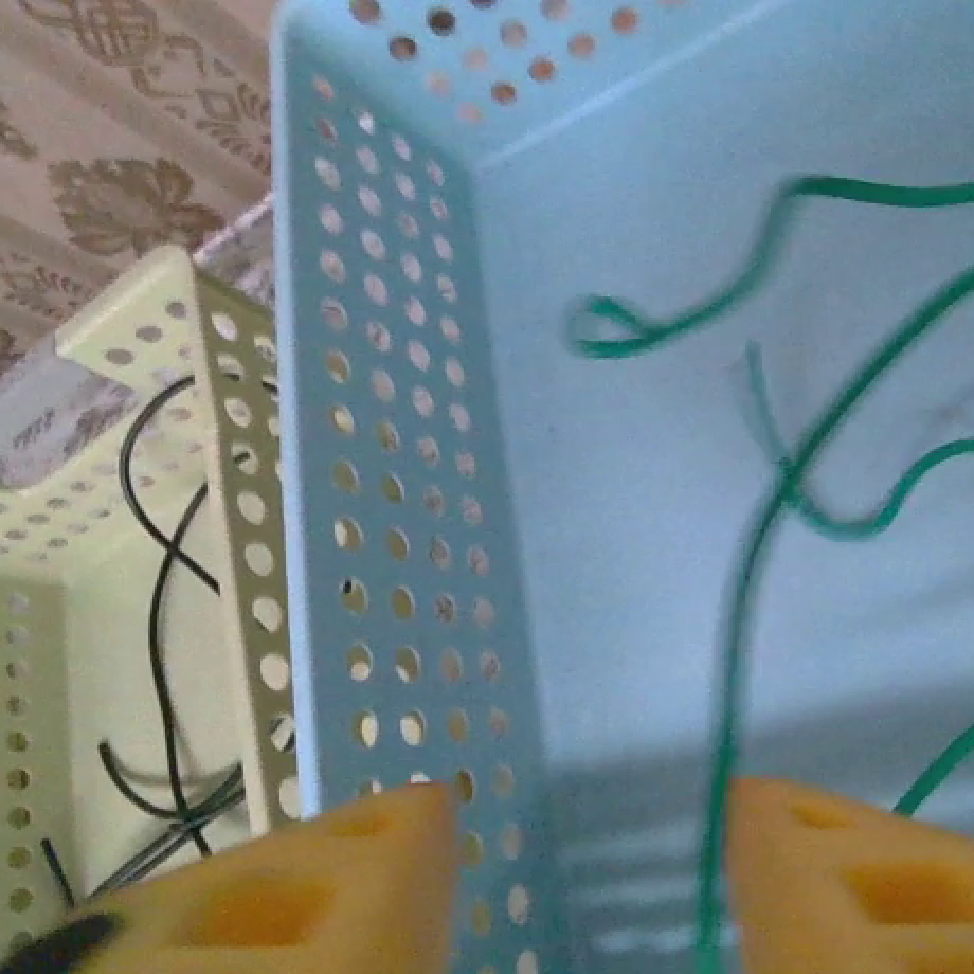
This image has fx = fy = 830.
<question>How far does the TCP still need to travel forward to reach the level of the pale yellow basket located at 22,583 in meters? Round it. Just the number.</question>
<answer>0.23</answer>
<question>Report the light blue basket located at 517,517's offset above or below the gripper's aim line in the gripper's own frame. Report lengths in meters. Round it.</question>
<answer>down by 0.04</answer>
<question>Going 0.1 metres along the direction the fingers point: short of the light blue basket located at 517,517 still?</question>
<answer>Yes</answer>
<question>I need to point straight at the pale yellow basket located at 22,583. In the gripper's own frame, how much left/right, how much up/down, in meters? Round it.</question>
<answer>left by 0.24, down by 0.10</answer>
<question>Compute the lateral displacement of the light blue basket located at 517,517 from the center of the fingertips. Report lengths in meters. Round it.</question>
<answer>left by 0.02</answer>
